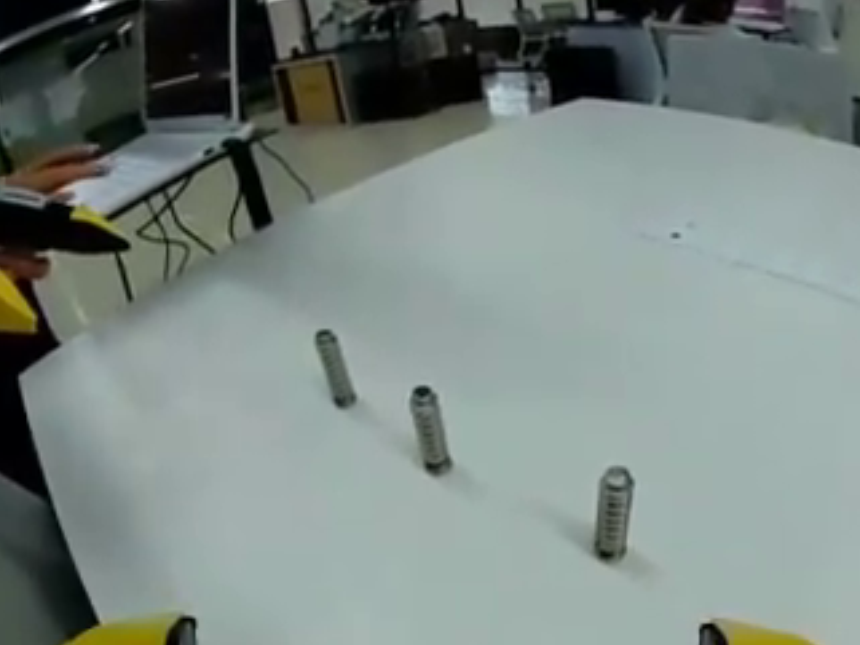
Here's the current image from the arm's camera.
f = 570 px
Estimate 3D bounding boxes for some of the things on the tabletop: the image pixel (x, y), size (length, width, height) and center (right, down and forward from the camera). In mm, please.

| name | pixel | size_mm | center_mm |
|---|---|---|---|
| metal spring | [614, 491] | [15, 9, 56] | [85, 90, 241] |
| metal spring | [424, 405] | [14, 13, 55] | [1, 63, 312] |

